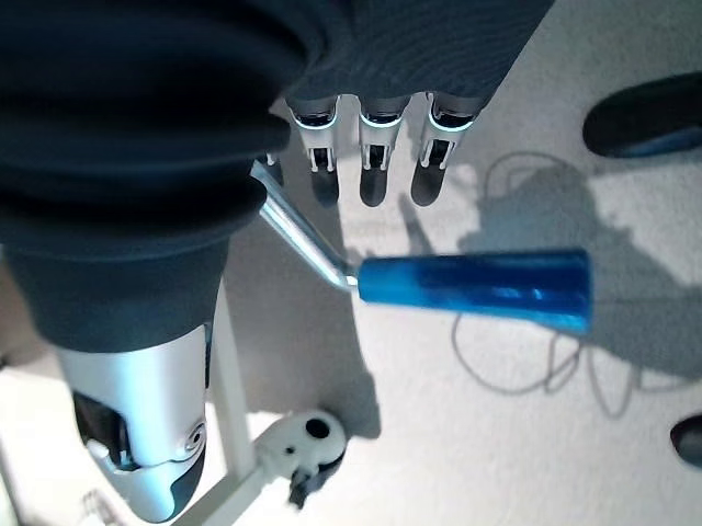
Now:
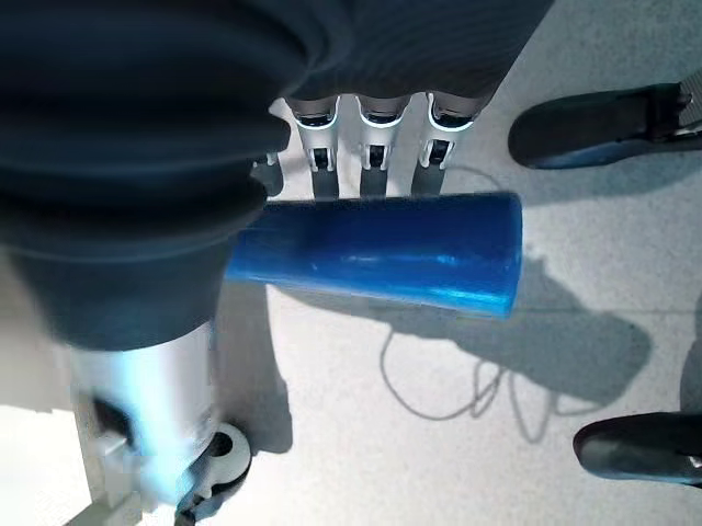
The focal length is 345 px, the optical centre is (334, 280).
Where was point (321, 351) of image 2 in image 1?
[403, 345]
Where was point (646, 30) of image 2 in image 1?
out of view
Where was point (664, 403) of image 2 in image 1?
out of view
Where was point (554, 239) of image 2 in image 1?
[639, 227]
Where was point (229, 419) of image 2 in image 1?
[325, 407]
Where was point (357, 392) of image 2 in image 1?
[439, 383]
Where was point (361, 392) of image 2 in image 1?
[443, 383]
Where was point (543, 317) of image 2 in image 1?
[631, 307]
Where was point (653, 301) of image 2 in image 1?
out of view
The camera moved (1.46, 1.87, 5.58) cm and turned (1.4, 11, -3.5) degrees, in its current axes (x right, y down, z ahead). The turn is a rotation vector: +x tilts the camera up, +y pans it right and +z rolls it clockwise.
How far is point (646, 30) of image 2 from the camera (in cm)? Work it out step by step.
Match in image 1: out of view, so can't triangulate
Depth ≈ 39.7 cm
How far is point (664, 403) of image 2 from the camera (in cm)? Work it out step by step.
Match in image 1: out of view, so can't triangulate
Depth ≈ 41.8 cm
